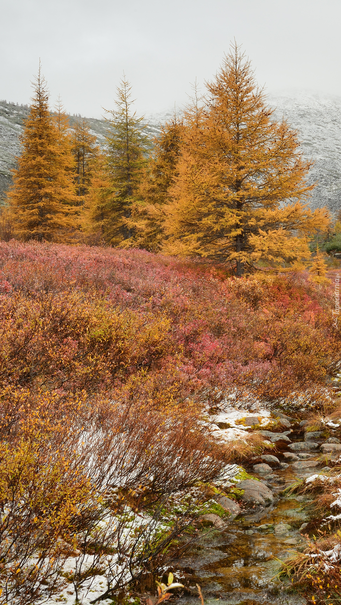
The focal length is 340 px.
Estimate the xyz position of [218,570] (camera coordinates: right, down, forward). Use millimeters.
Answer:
(423, 2383, 3008)

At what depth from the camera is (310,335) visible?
9469mm

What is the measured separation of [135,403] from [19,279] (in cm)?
456

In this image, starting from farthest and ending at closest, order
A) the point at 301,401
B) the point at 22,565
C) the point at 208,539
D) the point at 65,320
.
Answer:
the point at 301,401, the point at 65,320, the point at 208,539, the point at 22,565

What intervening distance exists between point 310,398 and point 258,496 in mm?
4066

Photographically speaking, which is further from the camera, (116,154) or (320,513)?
(116,154)

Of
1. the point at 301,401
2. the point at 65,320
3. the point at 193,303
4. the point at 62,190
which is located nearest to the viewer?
the point at 65,320

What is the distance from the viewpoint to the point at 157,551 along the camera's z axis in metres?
2.83

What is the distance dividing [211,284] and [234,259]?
6.87ft

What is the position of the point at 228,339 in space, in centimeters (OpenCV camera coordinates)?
(142, 91, 827)

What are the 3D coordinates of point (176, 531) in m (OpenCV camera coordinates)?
(0.05, 2.05, 3.03)

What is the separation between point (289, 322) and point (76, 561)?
8621 mm

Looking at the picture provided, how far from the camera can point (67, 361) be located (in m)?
5.26

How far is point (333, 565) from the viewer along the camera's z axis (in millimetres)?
2609

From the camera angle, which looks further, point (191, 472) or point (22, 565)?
point (191, 472)

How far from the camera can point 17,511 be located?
8.02 feet

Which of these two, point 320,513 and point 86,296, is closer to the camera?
point 320,513

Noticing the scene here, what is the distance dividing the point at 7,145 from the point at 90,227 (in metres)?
60.1

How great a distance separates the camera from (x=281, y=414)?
24.1 ft

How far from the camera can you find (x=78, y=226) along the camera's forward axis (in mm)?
26172

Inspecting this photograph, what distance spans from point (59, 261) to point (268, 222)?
314 inches

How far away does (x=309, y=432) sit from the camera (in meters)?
6.37

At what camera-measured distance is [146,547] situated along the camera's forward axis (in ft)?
9.12
